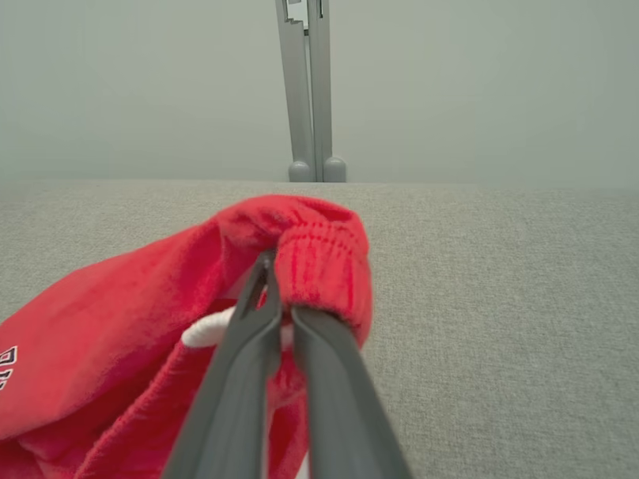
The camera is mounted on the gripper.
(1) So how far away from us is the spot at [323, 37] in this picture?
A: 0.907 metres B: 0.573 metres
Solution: B: 0.573 metres
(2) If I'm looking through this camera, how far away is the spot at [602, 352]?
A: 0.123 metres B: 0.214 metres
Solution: B: 0.214 metres
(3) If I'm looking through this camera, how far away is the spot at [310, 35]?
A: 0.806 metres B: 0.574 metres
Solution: B: 0.574 metres
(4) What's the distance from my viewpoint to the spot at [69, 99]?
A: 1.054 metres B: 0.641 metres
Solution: B: 0.641 metres
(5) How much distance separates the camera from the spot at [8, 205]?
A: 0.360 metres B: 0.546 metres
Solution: A: 0.360 metres
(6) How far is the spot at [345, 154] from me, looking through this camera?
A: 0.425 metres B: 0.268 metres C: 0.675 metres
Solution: C: 0.675 metres
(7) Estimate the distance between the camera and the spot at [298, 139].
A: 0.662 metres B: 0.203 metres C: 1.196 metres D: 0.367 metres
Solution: A: 0.662 metres
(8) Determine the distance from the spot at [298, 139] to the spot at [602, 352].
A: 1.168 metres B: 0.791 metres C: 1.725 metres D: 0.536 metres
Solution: D: 0.536 metres
